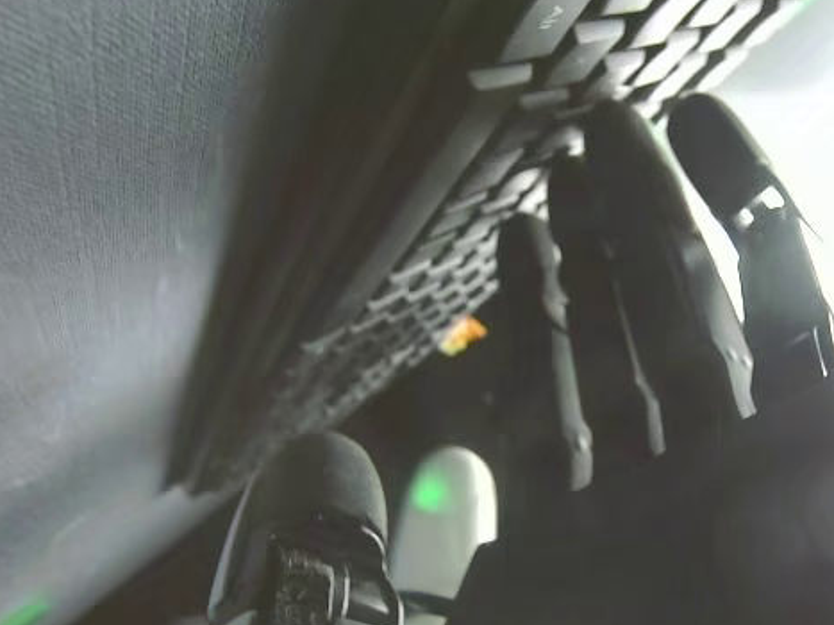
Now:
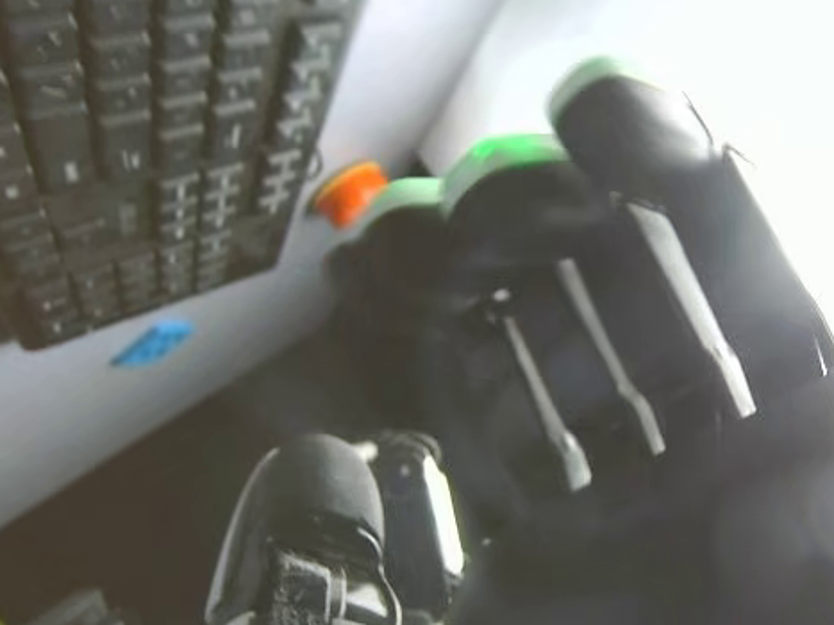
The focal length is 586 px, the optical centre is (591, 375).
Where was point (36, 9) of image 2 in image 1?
[377, 316]
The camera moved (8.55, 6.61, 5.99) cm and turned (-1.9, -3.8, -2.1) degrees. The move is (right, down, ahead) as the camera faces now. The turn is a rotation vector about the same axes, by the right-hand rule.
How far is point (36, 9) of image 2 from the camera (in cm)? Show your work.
In image 1: (377, 316)
Lens distortion: too large to triangulate
Depth ≈ 14.8 cm
